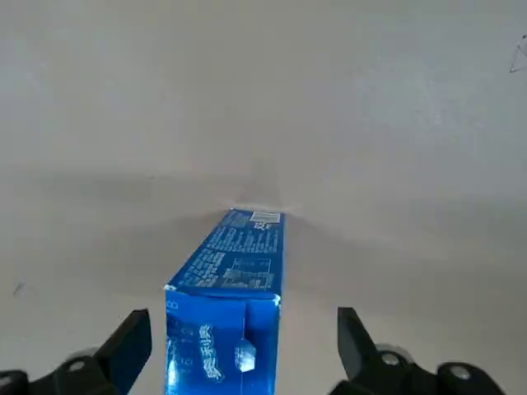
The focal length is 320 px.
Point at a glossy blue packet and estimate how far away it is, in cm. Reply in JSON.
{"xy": [222, 336], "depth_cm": 14.2}
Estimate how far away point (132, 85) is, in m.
0.294
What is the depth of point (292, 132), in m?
0.296
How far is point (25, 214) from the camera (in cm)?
31.8
